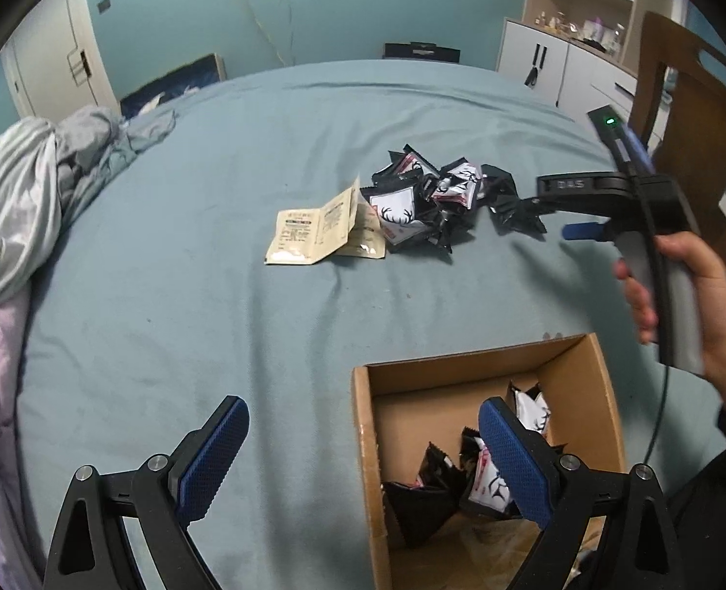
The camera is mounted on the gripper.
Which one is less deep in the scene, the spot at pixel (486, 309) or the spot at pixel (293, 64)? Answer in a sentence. Weighing the spot at pixel (486, 309) against the spot at pixel (293, 64) for camera distance, the nearer is the spot at pixel (486, 309).
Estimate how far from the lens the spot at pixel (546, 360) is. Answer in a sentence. The camera is separated from the spot at pixel (546, 360) by 0.202 meters.
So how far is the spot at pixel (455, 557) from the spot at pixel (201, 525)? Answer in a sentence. The direct distance between the spot at pixel (455, 557) and the spot at pixel (201, 525) works out to 0.186 meters.
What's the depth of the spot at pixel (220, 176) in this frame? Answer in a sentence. From the viewpoint of this photo, the spot at pixel (220, 176) is 0.365 meters away.
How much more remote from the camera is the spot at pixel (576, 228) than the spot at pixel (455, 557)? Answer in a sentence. With the spot at pixel (455, 557) set to zero depth, the spot at pixel (576, 228) sits at 0.127 meters.
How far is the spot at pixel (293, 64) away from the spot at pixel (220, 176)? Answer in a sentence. The real-world distance between the spot at pixel (293, 64) and the spot at pixel (220, 176) is approximately 1.440 meters.
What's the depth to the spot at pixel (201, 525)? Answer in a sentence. Relative to the camera, the spot at pixel (201, 525) sits at a depth of 0.152 meters.
